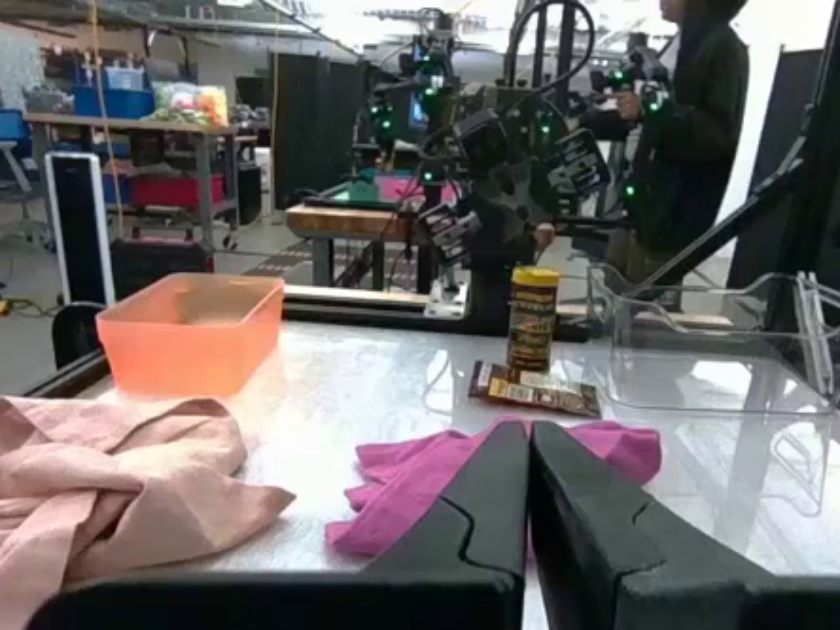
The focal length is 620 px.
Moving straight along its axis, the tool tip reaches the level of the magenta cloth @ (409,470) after 239 millimetres.
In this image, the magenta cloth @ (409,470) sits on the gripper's left.
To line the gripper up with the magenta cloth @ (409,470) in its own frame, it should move 53 millimetres left and 149 millimetres down.
